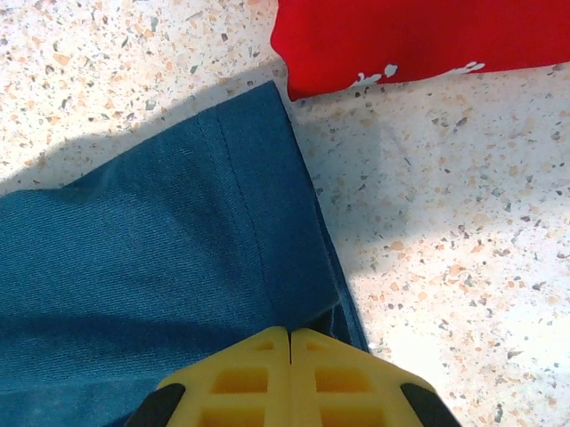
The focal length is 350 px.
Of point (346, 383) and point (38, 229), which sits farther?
point (38, 229)

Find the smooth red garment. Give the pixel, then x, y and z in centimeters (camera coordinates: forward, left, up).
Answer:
(419, 36), at (9.5, -3.6, 5.0)

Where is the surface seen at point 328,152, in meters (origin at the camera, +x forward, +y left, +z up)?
(0.117, -0.014, 0.022)

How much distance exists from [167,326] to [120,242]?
0.03 m

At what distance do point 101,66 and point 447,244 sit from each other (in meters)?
0.14

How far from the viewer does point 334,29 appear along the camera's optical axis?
0.10m

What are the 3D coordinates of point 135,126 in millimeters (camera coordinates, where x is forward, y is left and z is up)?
(124, 54, 32)

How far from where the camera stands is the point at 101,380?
112 millimetres

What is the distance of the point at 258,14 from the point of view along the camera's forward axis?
112mm

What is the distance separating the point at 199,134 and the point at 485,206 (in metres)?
0.10

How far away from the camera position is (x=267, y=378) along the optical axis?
0.07 meters

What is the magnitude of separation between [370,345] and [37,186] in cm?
14.1

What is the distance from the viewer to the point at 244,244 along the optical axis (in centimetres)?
10.7

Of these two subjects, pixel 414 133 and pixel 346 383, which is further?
pixel 414 133

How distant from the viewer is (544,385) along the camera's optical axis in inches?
4.80

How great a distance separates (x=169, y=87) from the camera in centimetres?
12.0

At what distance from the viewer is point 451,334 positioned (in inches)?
4.84
